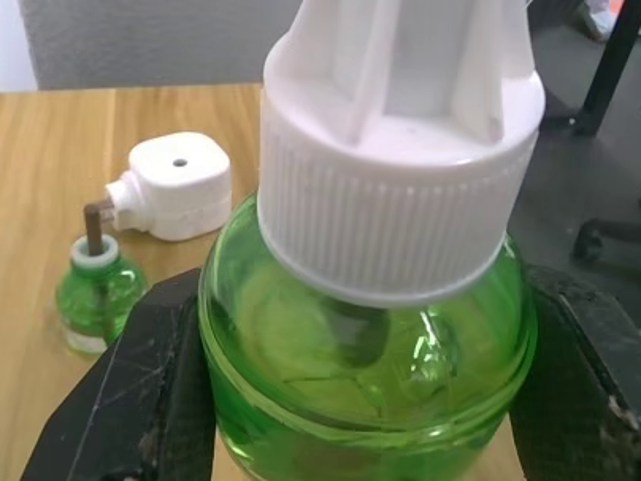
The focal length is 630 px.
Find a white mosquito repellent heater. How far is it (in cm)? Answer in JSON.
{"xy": [180, 186], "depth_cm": 34.3}
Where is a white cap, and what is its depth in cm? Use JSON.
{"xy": [399, 150], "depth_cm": 5.5}
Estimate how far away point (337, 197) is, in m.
0.057
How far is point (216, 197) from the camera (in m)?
0.359
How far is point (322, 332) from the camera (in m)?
0.065
